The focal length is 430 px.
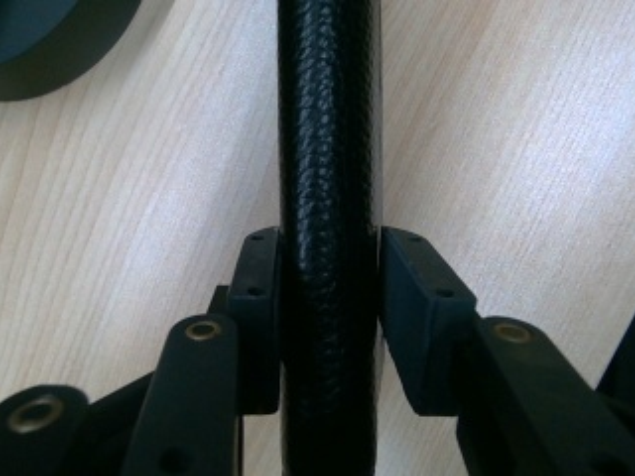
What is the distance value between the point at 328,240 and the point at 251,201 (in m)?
0.095

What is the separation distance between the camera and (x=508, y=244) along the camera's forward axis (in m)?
0.171

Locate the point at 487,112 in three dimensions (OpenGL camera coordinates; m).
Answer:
(0.066, 0.049, -0.172)

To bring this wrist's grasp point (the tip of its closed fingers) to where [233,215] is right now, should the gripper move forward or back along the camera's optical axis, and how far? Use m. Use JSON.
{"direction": "forward", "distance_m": 0.069}

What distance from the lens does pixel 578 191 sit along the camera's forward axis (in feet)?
0.552

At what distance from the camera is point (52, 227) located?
0.629ft

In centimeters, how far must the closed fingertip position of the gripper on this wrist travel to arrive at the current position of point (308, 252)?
2.1

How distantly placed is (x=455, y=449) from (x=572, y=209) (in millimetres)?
104

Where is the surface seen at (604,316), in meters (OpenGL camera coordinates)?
(0.108, -0.030, -0.168)

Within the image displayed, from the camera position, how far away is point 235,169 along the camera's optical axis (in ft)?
0.599

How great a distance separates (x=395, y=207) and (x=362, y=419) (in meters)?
0.099

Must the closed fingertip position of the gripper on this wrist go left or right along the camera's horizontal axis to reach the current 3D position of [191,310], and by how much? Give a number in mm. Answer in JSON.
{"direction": "left", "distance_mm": 57}

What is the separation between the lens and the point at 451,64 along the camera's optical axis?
17.3 cm

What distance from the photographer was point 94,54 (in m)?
0.183

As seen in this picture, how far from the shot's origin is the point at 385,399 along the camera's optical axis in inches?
7.01

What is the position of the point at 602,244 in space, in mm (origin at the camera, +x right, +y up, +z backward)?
(107, -3, -168)

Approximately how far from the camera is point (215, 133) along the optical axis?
18.3 cm

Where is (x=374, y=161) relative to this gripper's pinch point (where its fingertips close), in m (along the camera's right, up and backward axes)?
(0.011, 0.025, 0.012)

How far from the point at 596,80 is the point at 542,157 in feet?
0.111

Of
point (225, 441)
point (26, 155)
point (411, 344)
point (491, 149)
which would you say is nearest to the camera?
point (225, 441)

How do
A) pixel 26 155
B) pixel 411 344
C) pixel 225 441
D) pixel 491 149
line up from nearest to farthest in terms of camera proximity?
pixel 225 441, pixel 411 344, pixel 491 149, pixel 26 155

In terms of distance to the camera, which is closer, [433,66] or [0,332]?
[433,66]

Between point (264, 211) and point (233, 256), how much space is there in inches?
0.94

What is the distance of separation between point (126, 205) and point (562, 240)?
18.0 cm

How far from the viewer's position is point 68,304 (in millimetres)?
191

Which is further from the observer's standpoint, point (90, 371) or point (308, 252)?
point (90, 371)
